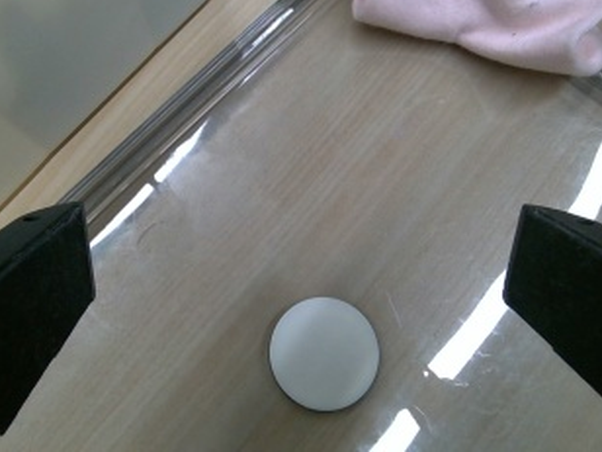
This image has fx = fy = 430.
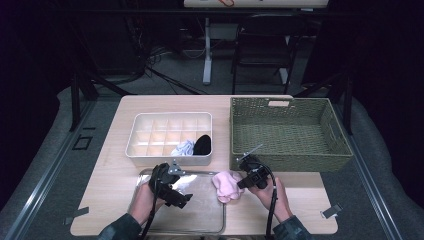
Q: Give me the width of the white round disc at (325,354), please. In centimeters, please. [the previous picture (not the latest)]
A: 3.6
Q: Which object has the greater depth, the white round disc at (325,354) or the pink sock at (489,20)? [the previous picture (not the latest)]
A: pink sock
